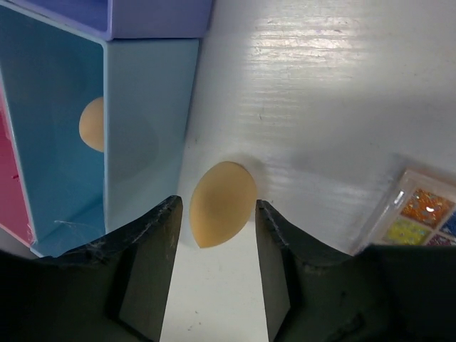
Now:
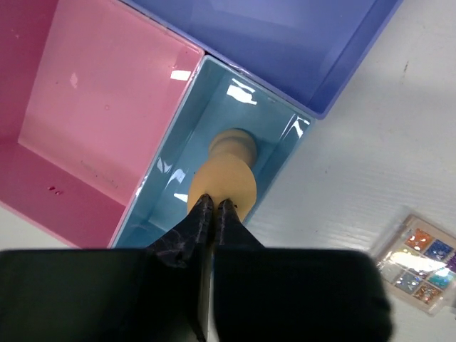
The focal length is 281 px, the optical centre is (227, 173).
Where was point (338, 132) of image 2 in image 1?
[257, 56]
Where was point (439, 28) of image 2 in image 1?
out of view
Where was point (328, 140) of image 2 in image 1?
[247, 70]
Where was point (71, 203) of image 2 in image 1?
hidden
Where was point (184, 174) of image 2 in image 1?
hidden
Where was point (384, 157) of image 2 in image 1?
[335, 79]
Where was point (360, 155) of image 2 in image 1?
[298, 83]
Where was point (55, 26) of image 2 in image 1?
out of view
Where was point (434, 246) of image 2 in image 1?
out of view
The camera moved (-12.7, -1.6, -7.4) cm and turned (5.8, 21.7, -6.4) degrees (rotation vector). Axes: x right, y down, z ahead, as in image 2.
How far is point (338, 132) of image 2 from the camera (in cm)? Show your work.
Same point in image 1: (257, 56)
Lens distortion: small
Corrected for the turn = (257, 56) rotated by (-5.8, -21.7, 6.4) degrees = (161, 84)
Disparity in x = 161 - 338 = -177 px
Pixels from centre = 161 - 227 = -66 px
Depth = (focal length * move right - pixels from centre * move ahead) / disparity = (281 * (-12.7) - (-66) * (-7.4)) / (-177) = (-3568.7 - 488.4) / (-177) = -4057.1 / (-177) = 22.9 cm
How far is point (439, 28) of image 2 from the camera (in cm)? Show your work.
Same point in image 1: out of view, so can't triangulate
Depth: about 20.0 cm
